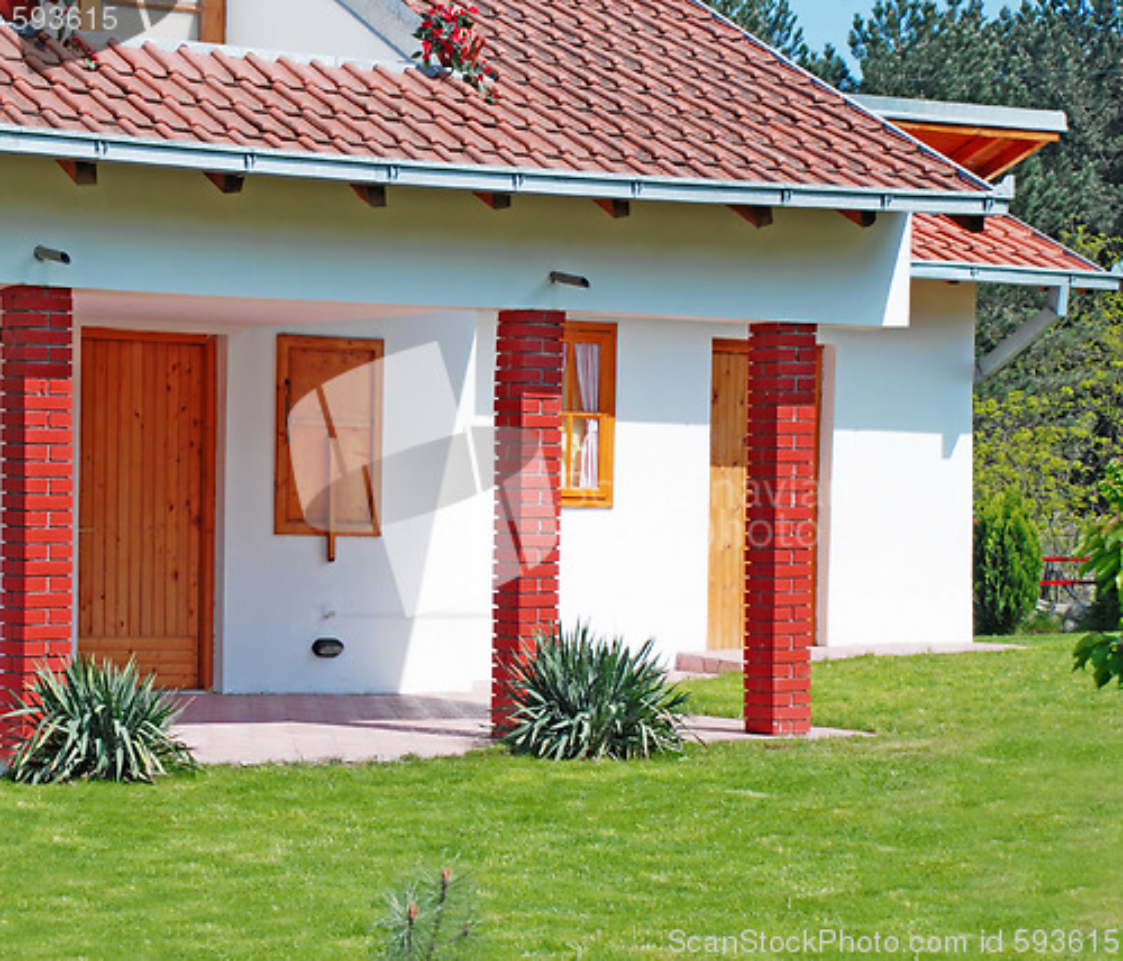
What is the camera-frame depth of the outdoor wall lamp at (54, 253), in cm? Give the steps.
Edge pixels: (33, 251), (71, 261)
Real size across the view ≈ 20.3 cm
Size in the image = √((71 − 33)² + (261 − 251)²) = 39 px
Focal length ≈ 1960 px
Depth = focal length × real size ÷ size in the image = 1960 × 20.3 ÷ 39 = 1020.2 cm
